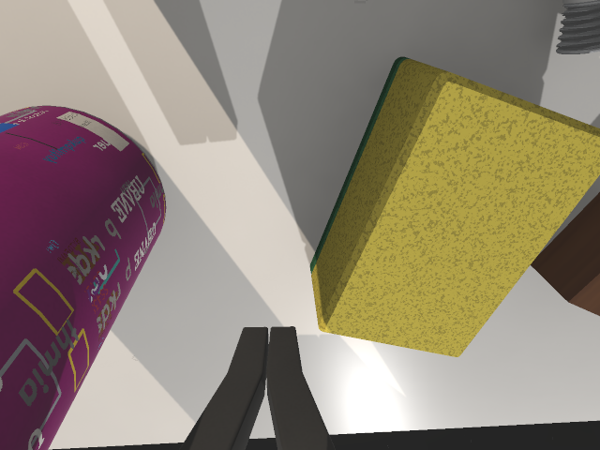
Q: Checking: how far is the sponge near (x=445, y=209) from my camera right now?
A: 10.9 centimetres
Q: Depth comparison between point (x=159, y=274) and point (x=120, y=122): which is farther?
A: Point (x=159, y=274)
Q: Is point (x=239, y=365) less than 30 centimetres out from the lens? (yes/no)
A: Yes
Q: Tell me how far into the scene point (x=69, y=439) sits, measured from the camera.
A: 22.0 centimetres
